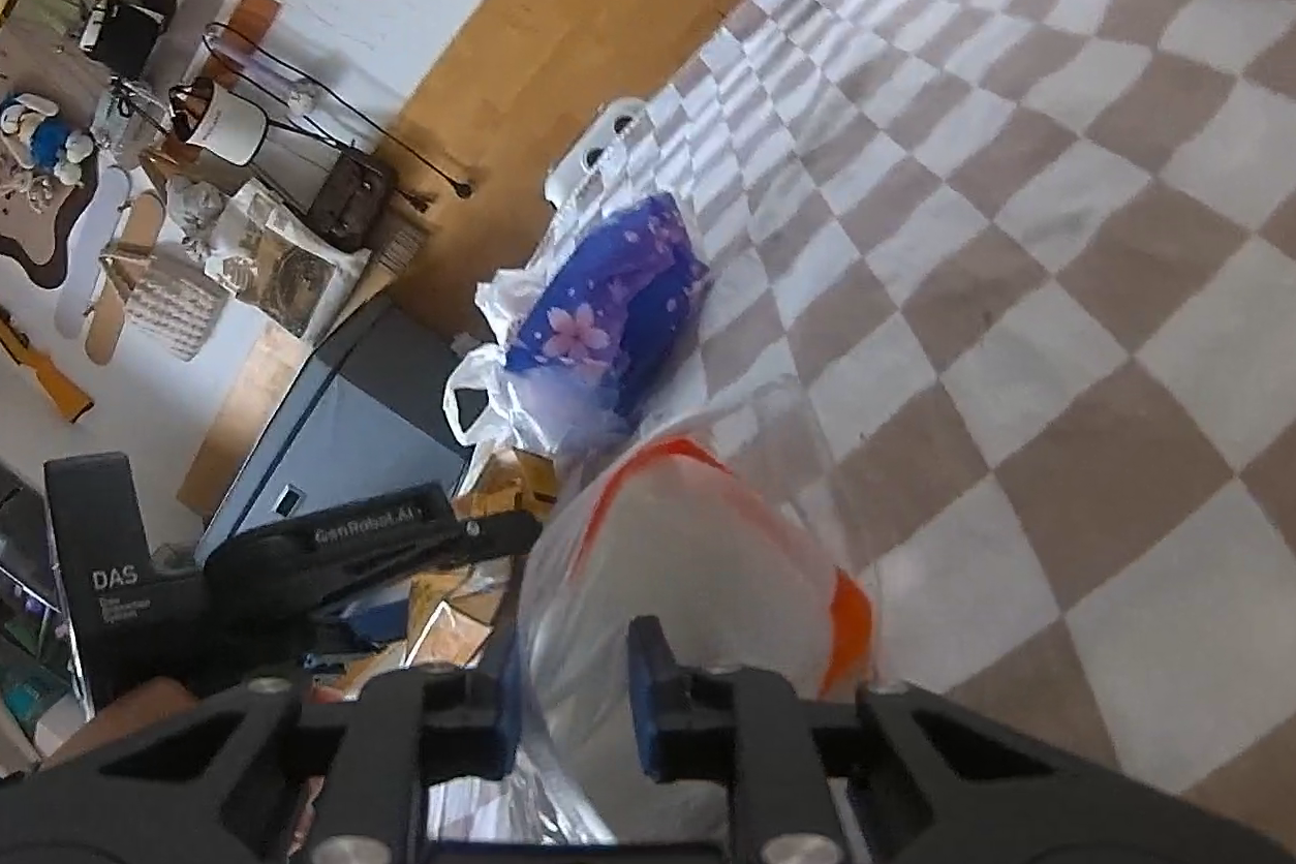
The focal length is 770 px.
Does the blue flowered packet at (609,318) measure wider than 3 centimetres across?

yes

